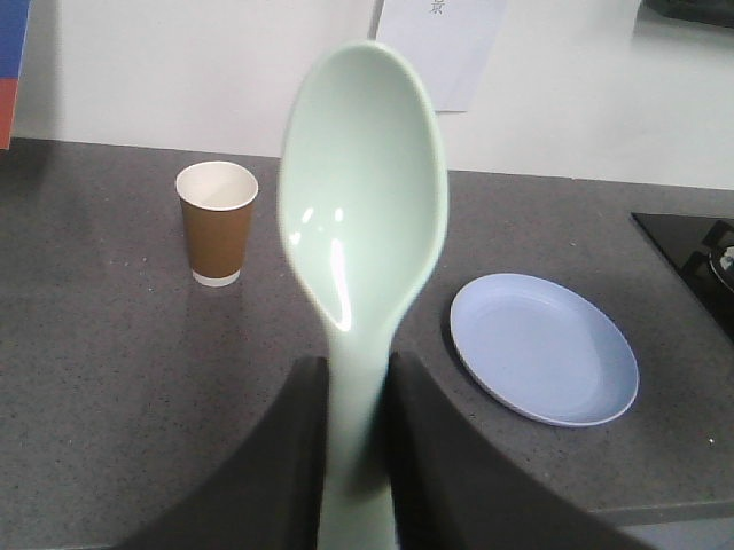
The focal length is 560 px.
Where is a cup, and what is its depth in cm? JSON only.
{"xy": [218, 189], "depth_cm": 66.2}
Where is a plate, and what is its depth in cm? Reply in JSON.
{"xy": [546, 354], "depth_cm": 67.1}
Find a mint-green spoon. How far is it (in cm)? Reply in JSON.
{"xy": [362, 191], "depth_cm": 13.1}
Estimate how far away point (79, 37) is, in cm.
75.8
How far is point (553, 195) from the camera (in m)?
0.966
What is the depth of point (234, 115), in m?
0.860
